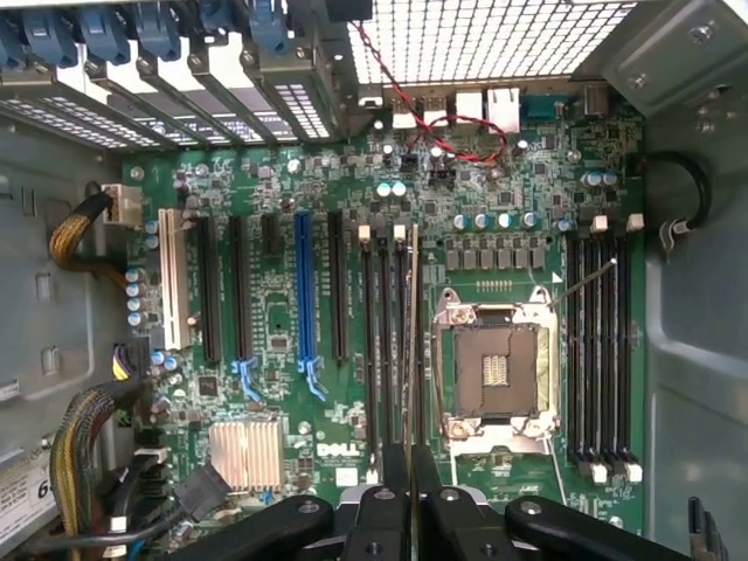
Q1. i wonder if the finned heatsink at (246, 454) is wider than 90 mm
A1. no

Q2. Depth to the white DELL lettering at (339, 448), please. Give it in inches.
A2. 11.6 in

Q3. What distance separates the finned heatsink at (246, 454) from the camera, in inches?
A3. 11.5 in

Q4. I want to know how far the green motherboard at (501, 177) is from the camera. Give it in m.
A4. 0.282 m

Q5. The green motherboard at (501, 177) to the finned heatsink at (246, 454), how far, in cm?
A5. 23.7 cm

